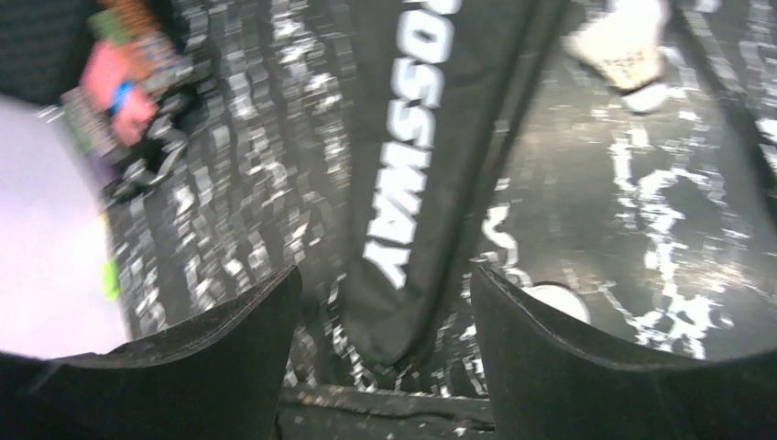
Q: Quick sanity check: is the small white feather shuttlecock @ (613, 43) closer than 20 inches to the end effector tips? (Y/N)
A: Y
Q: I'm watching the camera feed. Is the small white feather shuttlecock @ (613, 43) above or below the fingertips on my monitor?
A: above
